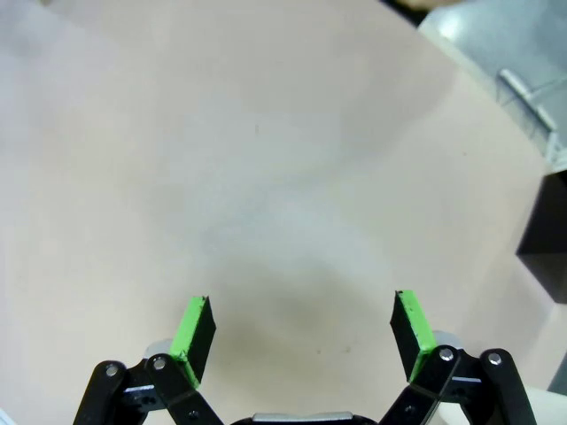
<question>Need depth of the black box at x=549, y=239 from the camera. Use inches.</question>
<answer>Approximately 9.5 inches.</answer>
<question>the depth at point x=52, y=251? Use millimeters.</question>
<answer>Approximately 231 millimeters.</answer>
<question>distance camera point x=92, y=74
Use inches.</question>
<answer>Approximately 9.7 inches.</answer>
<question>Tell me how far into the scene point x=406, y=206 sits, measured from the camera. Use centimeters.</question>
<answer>Approximately 26.9 centimeters.</answer>
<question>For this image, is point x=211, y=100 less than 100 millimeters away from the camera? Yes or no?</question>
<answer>No.</answer>
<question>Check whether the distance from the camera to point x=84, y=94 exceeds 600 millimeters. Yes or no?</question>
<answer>No.</answer>
